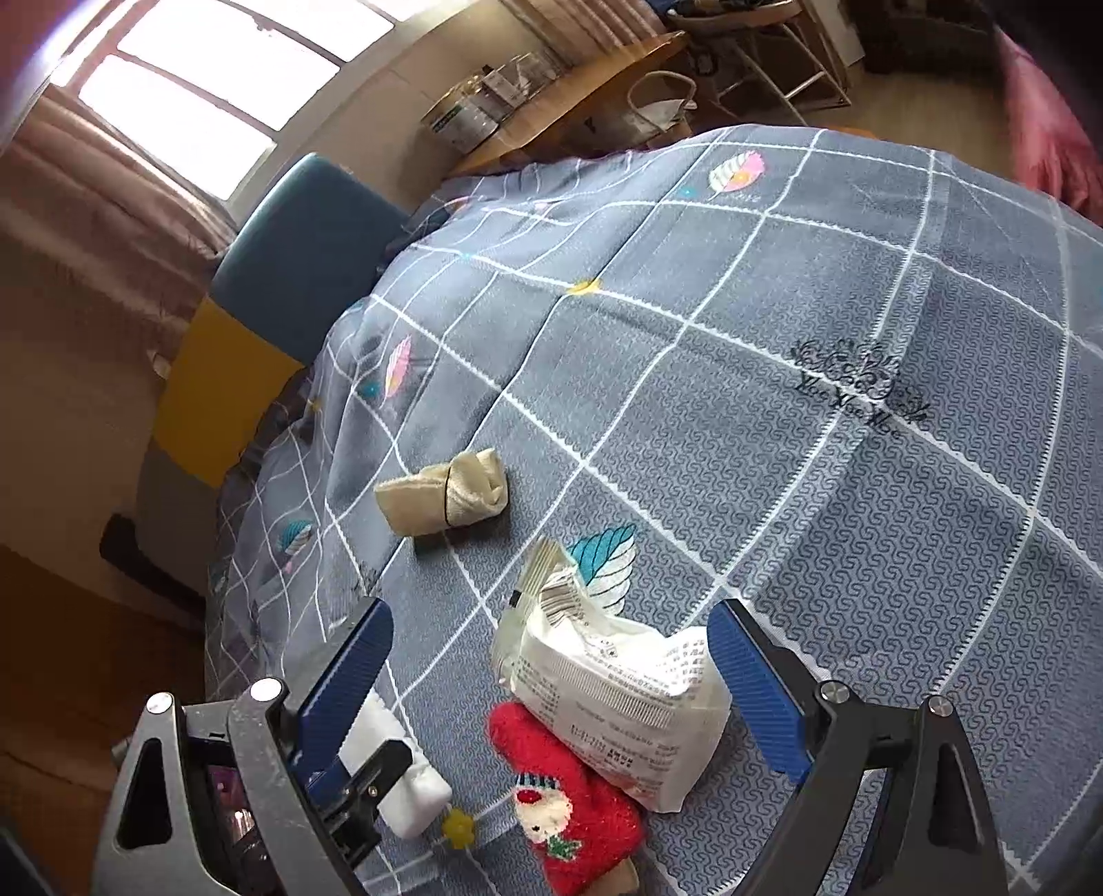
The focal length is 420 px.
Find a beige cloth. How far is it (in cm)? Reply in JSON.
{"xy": [469, 489], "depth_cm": 26.0}
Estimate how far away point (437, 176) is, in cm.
90.4
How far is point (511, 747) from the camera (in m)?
0.165
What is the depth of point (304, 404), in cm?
70.4
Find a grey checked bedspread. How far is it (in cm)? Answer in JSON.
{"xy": [802, 371], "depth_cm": 17.4}
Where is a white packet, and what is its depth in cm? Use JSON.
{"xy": [638, 701], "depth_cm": 13.4}
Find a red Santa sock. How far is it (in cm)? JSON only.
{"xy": [576, 819], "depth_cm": 12.7}
